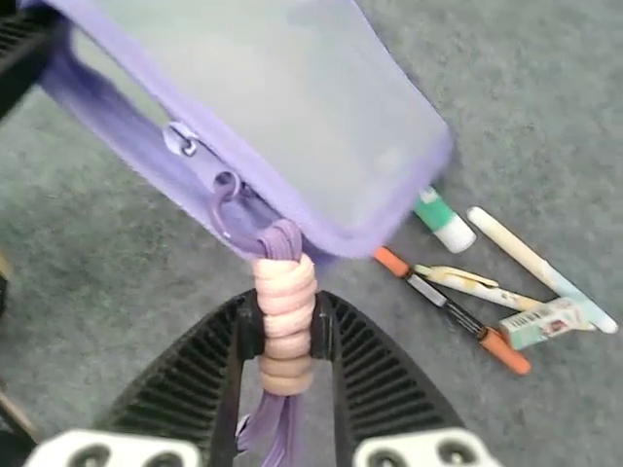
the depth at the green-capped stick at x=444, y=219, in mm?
Its depth is about 296mm.
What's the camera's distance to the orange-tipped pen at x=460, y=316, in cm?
Close to 30.2cm.
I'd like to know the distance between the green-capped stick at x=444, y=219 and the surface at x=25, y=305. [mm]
About 271mm, straight-line.
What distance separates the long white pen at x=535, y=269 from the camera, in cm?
Roughly 31.3cm from the viewpoint.
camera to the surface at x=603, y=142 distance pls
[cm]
The camera is 33.0cm from the surface at x=603, y=142.
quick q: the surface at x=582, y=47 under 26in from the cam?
yep
